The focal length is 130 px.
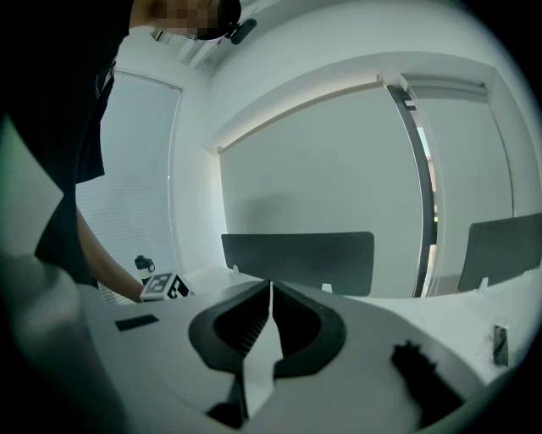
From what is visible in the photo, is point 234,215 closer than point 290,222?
No

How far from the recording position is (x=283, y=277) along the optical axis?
542 millimetres

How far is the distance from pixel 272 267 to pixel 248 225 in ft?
1.249

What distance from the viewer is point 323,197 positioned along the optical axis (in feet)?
1.901

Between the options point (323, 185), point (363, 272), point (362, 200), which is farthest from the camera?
point (323, 185)

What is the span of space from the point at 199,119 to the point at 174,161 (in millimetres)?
463

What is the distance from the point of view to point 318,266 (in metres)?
0.448

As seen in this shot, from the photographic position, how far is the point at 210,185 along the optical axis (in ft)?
3.152

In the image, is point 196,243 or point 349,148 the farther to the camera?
point 196,243

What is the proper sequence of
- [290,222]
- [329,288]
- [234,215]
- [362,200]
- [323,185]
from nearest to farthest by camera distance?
[329,288]
[362,200]
[323,185]
[290,222]
[234,215]

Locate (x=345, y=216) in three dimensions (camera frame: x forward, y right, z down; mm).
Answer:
(531, 330, 4)

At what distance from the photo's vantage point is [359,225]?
19.56 inches

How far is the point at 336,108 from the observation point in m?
0.486

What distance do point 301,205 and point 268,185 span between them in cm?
23.4

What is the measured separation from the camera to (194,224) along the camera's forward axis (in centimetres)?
85.0

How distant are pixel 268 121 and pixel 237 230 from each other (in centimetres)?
78.1

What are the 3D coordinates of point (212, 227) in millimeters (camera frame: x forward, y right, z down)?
(960, -467, 95)

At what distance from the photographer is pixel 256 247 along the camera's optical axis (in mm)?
612

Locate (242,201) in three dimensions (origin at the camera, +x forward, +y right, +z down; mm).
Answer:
(880, -205, -100)

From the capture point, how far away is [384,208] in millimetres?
434

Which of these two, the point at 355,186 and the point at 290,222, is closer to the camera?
the point at 355,186

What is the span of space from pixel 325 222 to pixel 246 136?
78.6 centimetres

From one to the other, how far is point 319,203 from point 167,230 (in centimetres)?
94.9
